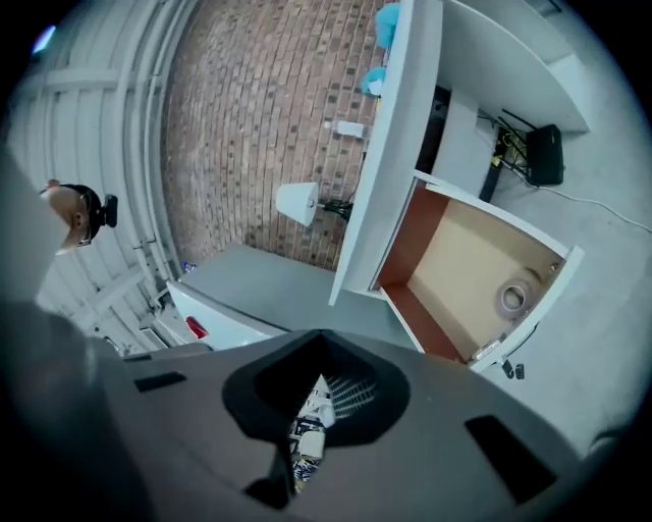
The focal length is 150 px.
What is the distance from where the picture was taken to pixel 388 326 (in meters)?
0.661

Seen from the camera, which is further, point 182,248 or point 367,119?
point 182,248

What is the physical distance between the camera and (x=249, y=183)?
85.1 centimetres

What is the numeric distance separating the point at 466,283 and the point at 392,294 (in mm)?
180

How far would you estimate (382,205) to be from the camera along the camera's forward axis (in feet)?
0.951

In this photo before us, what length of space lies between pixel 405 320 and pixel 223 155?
49.21 inches

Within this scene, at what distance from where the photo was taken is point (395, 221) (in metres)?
0.302

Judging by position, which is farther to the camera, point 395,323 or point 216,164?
point 216,164

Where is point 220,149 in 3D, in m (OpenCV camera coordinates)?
(-0.667, -0.697, 0.764)

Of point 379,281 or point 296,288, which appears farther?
point 296,288

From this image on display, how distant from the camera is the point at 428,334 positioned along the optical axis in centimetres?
28.4

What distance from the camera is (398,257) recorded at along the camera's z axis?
36.1 centimetres

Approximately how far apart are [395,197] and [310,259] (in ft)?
2.637

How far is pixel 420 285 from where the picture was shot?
381 mm

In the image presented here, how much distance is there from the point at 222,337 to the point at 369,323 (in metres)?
0.732

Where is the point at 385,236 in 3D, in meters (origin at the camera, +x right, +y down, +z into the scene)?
(0.136, -0.045, 0.320)

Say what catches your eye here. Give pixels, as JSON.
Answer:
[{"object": "drawer", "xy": [474, 270]}]

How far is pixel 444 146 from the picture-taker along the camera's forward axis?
0.458 metres
